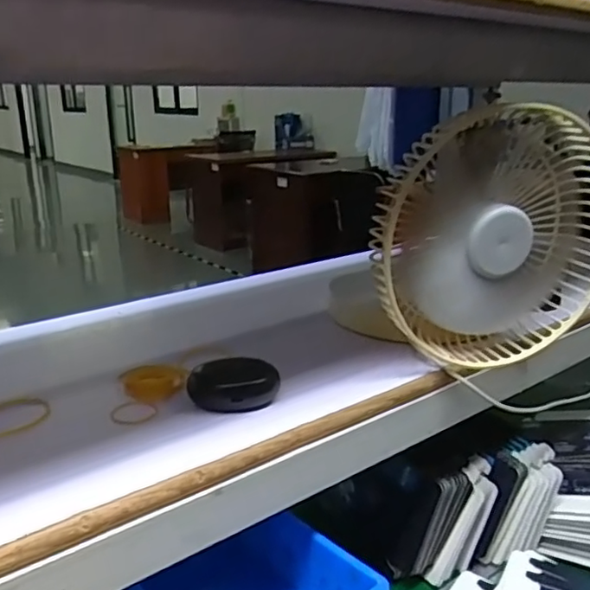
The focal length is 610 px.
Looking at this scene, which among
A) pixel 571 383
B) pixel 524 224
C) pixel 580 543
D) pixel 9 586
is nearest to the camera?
pixel 9 586

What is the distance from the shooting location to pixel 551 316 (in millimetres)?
517

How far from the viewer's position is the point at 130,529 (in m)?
0.345

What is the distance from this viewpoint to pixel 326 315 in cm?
59.0

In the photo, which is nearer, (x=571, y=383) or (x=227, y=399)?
(x=227, y=399)

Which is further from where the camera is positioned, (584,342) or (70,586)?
(584,342)

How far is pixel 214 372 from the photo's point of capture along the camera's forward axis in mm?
442

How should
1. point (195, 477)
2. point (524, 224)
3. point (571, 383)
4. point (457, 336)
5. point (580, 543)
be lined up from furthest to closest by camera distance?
point (571, 383) > point (580, 543) > point (457, 336) > point (524, 224) > point (195, 477)

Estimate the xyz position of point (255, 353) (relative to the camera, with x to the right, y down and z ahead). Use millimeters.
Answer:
(-36, 53, 552)

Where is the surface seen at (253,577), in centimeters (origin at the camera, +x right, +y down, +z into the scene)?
(-3.2, 22.2, 47.8)

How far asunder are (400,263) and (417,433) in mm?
136

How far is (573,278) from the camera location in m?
0.515

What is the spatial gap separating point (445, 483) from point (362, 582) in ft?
0.543

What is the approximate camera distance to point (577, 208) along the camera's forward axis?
1.611ft

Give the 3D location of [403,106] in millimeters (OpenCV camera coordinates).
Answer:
(179, -310, 1002)

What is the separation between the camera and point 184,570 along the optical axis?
465 millimetres

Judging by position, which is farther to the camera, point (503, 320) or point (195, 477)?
point (503, 320)

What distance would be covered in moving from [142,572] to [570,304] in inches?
15.62

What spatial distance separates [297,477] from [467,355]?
7.44 inches

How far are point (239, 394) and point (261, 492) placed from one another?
67 millimetres

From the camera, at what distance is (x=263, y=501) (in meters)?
0.382

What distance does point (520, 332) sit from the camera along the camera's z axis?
0.520 m

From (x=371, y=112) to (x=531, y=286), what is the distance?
51.8 cm
